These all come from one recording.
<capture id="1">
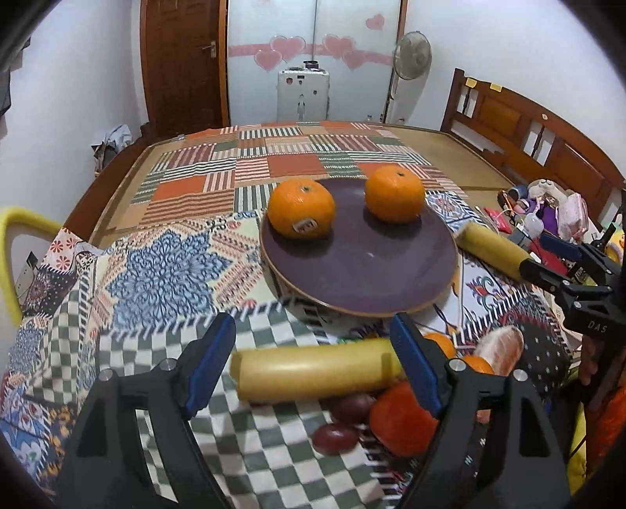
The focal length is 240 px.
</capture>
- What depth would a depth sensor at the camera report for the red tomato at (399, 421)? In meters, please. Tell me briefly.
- 0.095m, roughly.
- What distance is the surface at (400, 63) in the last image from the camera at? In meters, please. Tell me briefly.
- 1.213m from the camera.
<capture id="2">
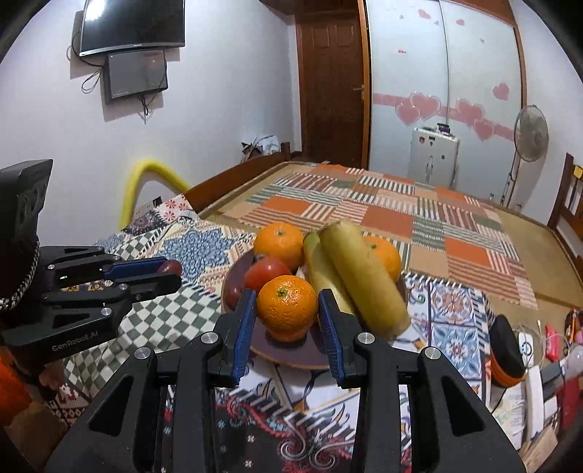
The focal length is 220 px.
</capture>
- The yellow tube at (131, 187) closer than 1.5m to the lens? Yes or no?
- Yes
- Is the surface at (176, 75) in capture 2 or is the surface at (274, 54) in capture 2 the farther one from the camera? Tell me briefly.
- The surface at (274, 54) in capture 2.
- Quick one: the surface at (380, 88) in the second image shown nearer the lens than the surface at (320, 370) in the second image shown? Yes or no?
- No
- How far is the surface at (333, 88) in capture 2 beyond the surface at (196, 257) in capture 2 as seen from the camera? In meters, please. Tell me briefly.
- Roughly 1.814m.
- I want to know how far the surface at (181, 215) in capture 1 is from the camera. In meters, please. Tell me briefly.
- Somewhere near 0.562m.
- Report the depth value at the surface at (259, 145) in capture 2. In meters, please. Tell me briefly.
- Estimated at 1.805m.
